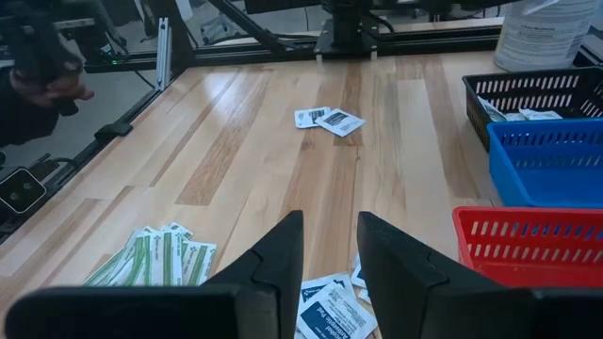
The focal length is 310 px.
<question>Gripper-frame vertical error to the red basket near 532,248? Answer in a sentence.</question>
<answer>The up/down move of the end effector in its own frame that lines it up with the red basket near 532,248 is 8.4 centimetres down.</answer>
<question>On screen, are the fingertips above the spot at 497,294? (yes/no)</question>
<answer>Yes.</answer>
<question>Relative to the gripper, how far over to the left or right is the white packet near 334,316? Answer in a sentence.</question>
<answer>The horizontal offset in the image from the tool tip to the white packet near 334,316 is 1.4 centimetres to the right.</answer>
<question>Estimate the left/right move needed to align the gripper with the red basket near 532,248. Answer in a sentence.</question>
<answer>The left/right gap between the gripper fingers and the red basket measures 16.9 centimetres to the right.</answer>
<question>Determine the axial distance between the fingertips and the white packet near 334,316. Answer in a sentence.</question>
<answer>Along where the gripper points, the separation between its tips and the white packet near 334,316 is 8.4 centimetres.</answer>
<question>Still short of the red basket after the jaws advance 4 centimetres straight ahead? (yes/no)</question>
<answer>yes</answer>
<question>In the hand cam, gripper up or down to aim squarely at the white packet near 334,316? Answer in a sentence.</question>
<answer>In the wrist camera frame, the gripper points at the white packet near 334,316 by going down.</answer>
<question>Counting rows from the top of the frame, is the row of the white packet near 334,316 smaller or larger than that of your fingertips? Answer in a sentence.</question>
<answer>The row number is larger for the white packet near 334,316.</answer>
